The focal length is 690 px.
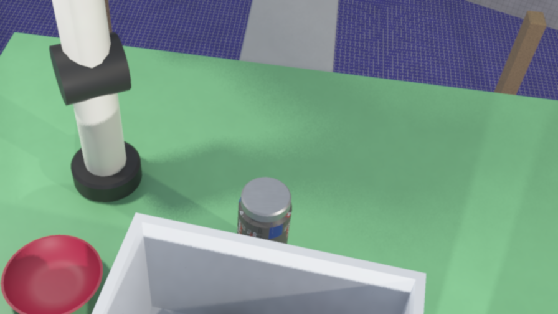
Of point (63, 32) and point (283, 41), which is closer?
point (63, 32)

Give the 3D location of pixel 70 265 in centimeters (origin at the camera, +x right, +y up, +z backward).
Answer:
(-25.7, -13.3, -85.6)

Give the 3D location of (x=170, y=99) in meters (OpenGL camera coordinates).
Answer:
(-0.168, 0.089, -1.073)

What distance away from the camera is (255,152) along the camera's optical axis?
1.011m

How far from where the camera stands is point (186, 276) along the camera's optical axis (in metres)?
0.764

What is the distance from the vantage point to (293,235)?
91.6 centimetres

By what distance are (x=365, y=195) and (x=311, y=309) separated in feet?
0.837

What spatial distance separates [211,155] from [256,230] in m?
0.249

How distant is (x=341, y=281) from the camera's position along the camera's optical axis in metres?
0.710

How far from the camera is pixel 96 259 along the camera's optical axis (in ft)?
2.762

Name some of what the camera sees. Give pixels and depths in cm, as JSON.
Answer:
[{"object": "bowl", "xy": [52, 275], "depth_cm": 84.4}]

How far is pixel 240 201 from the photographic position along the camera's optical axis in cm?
78.5

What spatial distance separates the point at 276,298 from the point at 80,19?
1.203 ft

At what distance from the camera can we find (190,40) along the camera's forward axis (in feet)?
8.743

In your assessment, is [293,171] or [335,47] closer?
[293,171]

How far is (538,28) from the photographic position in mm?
2151

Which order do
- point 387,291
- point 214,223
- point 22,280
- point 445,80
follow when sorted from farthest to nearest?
point 445,80
point 214,223
point 22,280
point 387,291

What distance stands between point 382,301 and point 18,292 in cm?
42.7
